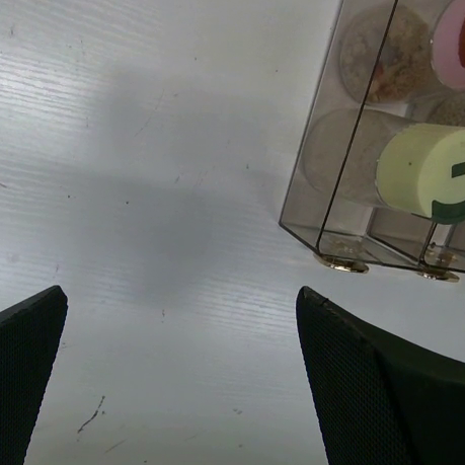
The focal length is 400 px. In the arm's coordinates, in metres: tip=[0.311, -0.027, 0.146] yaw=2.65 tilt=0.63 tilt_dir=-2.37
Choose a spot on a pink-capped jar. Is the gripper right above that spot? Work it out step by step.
Pink-capped jar: pixel (456, 45)
Spot straight below the gripper: (144, 216)
Error right in the picture ≈ 0.143 m
Error up in the picture ≈ 0.099 m
Picture right, in the arm's axes = (cos(yaw), sin(yaw)) = (cos(2.65), sin(2.65)) = (-0.882, 0.472)
Picture up, in the arm's axes = (-sin(yaw), cos(yaw)) = (-0.472, -0.882)
Move = error right * picture right + error up * picture up = 0.143 * (-0.882, 0.472) + 0.099 * (-0.472, -0.882) = (-0.173, -0.020) m
Target = tip + move = (0.311, -0.027) + (-0.173, -0.020) = (0.138, -0.047) m
Distance to move = sqrt((-0.173)^2 + (-0.020)^2) = 0.174 m
Lined up (within 0.02 m)? 0.174 >= 0.02, so no
